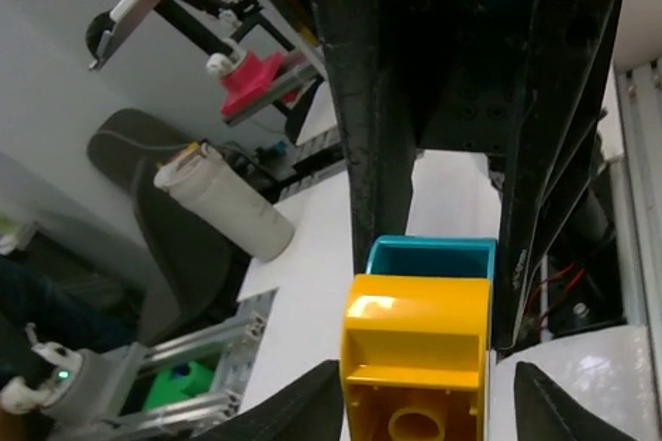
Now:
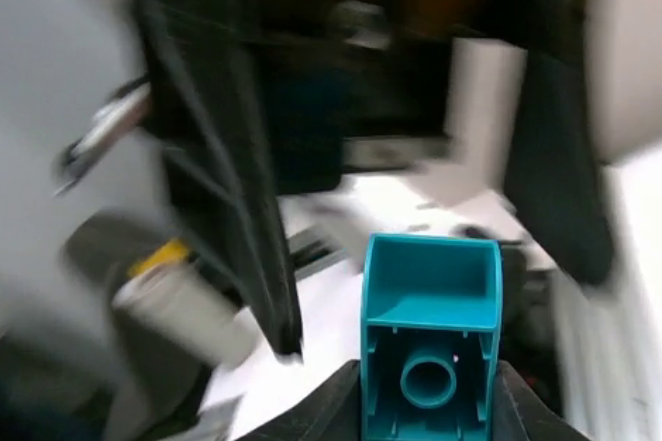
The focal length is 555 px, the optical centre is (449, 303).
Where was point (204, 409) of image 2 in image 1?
[243, 298]
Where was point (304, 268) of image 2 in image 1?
[340, 161]
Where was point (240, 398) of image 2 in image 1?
[275, 290]
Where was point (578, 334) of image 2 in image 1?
[634, 228]
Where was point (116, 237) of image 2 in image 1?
[140, 133]
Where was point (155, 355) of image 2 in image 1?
[185, 253]
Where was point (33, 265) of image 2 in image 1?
[60, 159]
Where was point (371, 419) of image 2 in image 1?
moved
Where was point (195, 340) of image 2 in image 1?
[232, 228]
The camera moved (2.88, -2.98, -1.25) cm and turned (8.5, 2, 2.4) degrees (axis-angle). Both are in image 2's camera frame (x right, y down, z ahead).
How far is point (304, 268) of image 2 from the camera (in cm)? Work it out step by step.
Same point in image 1: (340, 161)
Lens distortion: small
Corrected for the turn = (340, 161) rotated by (-8.5, -2, -2.4) degrees = (319, 250)
Disparity in y = 250 − 268 = -18 px
Pixels from centre = 250 − 303 = -53 px
Depth = (focal length × move down − pixels from centre × move ahead) ÷ disparity = (555 × (-2.98) − (-53) × (-1.25)) ÷ (-18) = (-1653.9 − 66.25) ÷ (-18) = -1720.15 ÷ (-18) = 95.6 cm
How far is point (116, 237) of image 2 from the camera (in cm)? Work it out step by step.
Same point in image 1: (140, 133)
Lens distortion: small
Corrected for the turn = (140, 133) rotated by (-8.5, -2, -2.4) degrees = (119, 230)
Disparity in y = 230 − 237 = -7 px, too small to triangulate
Depth by eye ≈ 243.0 cm
